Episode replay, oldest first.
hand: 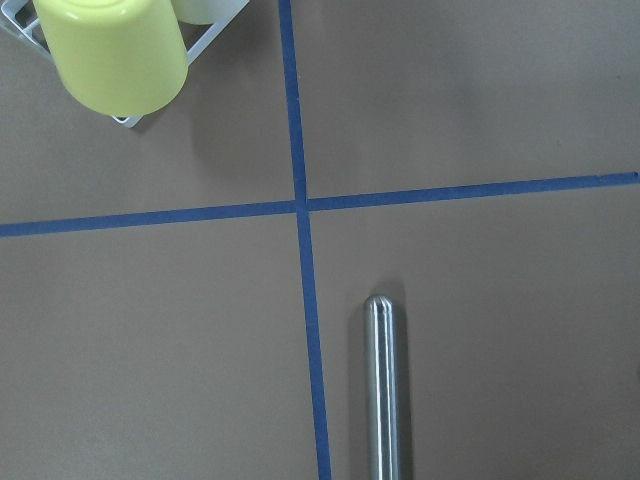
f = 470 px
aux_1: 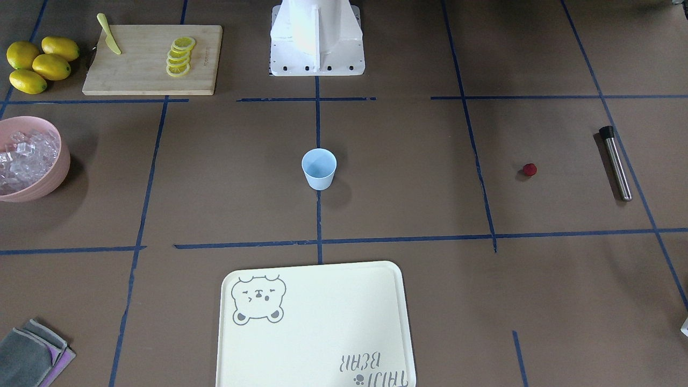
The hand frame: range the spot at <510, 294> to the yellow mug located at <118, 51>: 31.3 centimeters
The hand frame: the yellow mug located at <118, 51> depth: 23.4 centimeters
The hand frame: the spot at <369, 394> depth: 35.6 centimeters
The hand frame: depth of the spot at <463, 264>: 36.3 centimeters
